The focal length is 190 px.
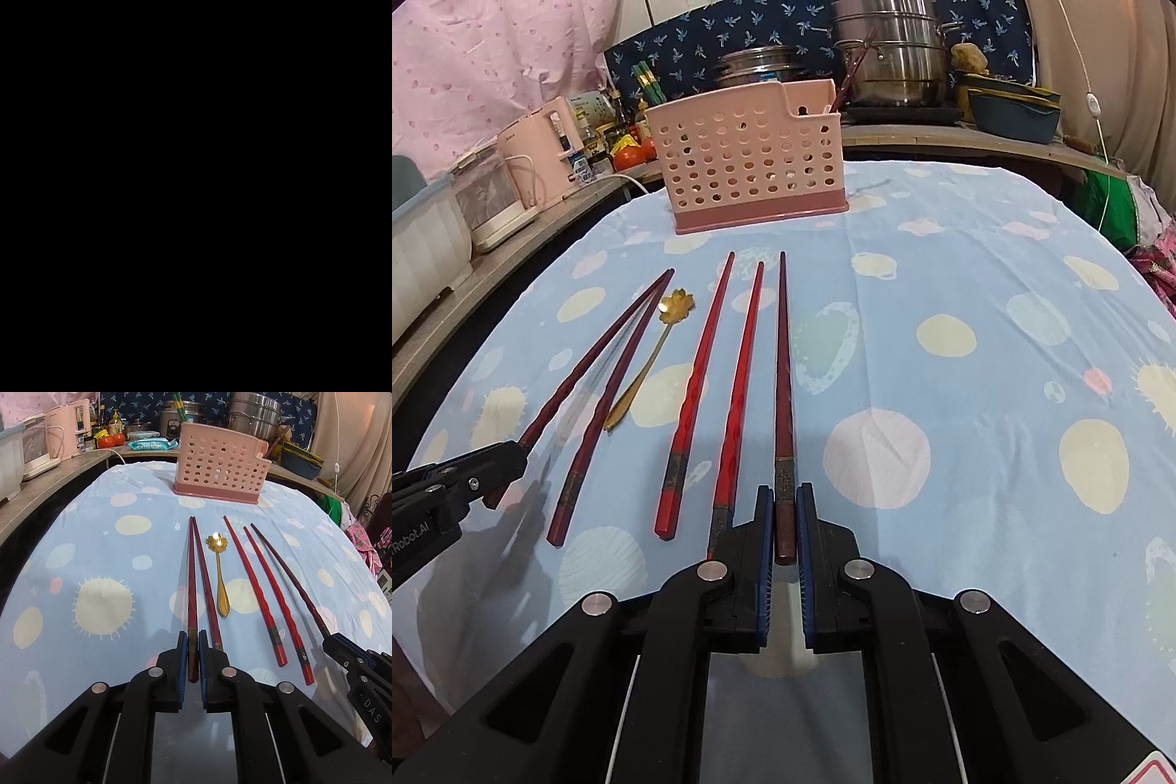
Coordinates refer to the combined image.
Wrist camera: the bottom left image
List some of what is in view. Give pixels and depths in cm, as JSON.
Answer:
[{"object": "chopstick", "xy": [192, 585], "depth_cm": 19.3}]

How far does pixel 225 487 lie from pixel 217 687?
0.352m

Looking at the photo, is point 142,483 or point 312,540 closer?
point 312,540

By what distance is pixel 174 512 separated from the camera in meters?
0.277

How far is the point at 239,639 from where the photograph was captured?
163mm

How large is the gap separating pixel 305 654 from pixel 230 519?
0.230 metres

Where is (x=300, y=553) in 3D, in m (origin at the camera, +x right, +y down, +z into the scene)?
(0.170, -0.057, 0.264)

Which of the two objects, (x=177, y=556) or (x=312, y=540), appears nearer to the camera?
(x=177, y=556)

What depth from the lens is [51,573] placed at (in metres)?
0.172

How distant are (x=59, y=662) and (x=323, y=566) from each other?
37.5 centimetres

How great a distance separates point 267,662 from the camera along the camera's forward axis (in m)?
0.151

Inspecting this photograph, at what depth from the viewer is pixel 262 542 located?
10.29 inches

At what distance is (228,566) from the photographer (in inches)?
8.62

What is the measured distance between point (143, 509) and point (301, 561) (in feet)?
0.862

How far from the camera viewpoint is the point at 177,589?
188 mm

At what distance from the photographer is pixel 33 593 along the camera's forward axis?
0.153 metres

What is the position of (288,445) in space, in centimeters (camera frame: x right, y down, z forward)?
(45.4, -68.6, 61.3)
